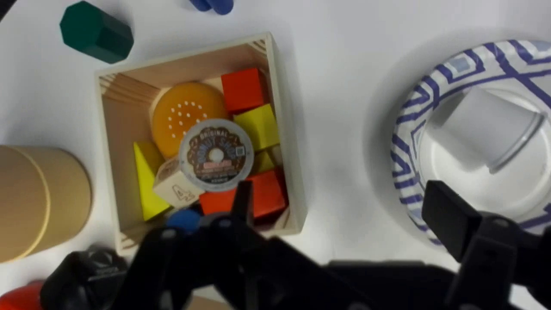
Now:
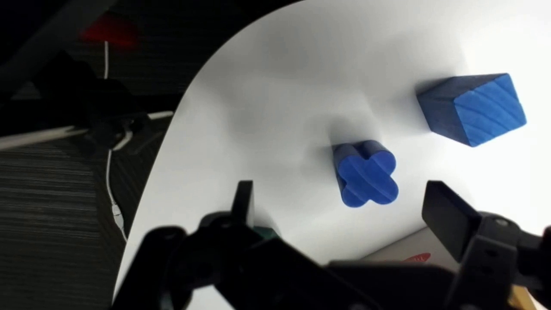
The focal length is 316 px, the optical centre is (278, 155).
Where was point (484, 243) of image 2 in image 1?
on the gripper
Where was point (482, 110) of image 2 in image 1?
out of view
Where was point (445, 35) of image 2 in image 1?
out of view
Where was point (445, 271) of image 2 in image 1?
on the gripper
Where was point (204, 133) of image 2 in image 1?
out of view
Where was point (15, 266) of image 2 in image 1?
out of view
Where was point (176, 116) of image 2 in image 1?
out of view
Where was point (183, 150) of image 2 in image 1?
out of view
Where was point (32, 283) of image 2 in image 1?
out of view
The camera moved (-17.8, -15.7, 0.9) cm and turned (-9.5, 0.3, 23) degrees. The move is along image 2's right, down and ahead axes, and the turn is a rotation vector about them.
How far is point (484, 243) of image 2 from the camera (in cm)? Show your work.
Match in image 1: it moves with the camera, so can't triangulate
Depth by eye: about 9.6 cm
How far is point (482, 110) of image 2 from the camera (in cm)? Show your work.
Match in image 1: out of view, so can't triangulate
Depth by eye: about 16.9 cm
